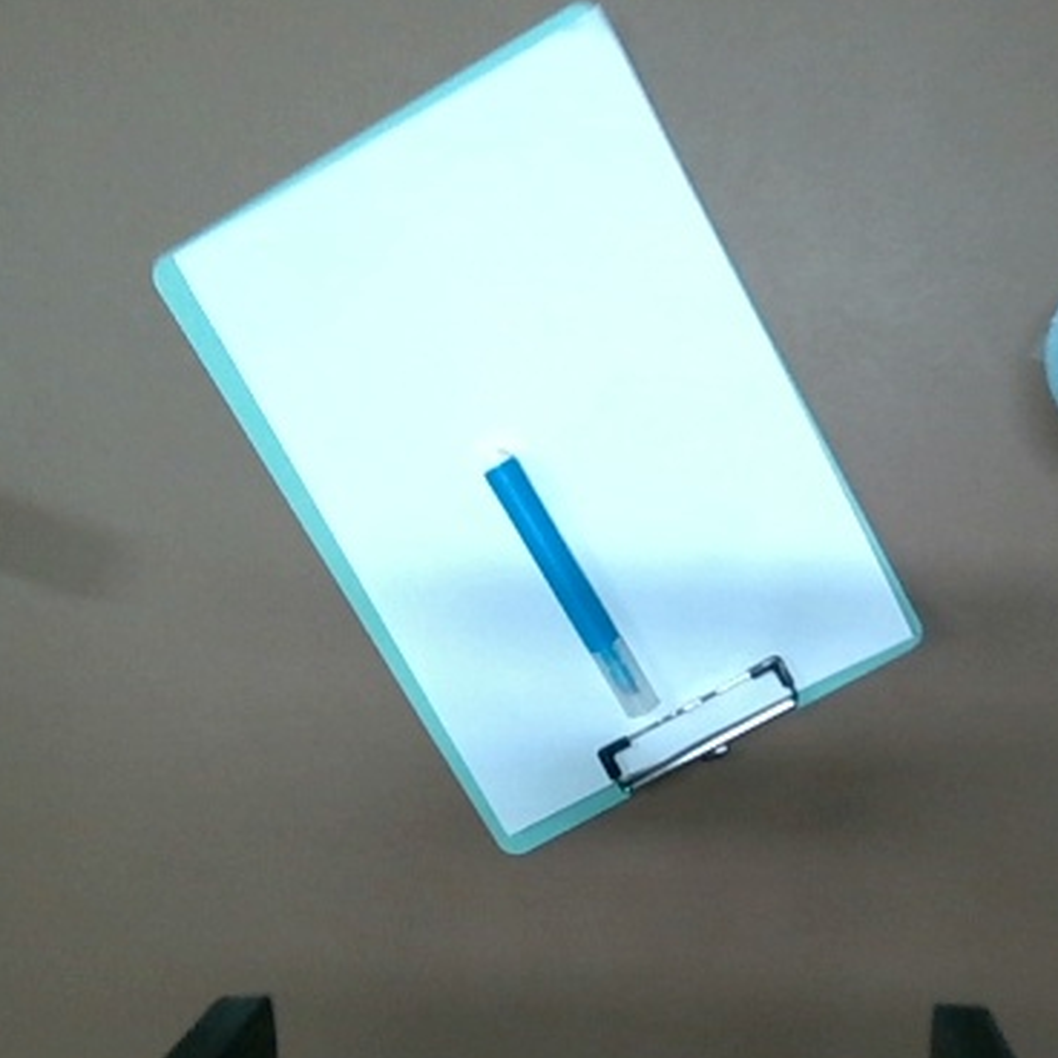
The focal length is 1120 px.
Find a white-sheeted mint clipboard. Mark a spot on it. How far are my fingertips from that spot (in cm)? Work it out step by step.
Where the fingertips would meet: at (615, 1034), depth ≈ 16.4 cm
White-sheeted mint clipboard: at (498, 277), depth ≈ 47.7 cm
Ahead = object depth - fingertip depth = 47.7 - 16.4 = 31.3 cm
Right of the fingertips ≈ -7.1 cm
Down from the fingertips ≈ -21.1 cm
Distance = √(ahead² + right² + down²) = √(31.3² + (-7.1)² + (-21.1)²) = 38.4 cm
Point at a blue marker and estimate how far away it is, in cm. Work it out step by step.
Pixel: (513, 487)
Edges: (500, 468), (646, 712)
Apparent size = √((646 - 500)² + (712 - 468)²) = 284 px
Physical size ≈ 12.7 cm
Depth = focal length · physical size / apparent size = 1120 · 12.7 / 284 = 50.1 cm
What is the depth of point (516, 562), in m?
0.500
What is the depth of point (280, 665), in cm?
51.3
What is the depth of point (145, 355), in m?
0.488
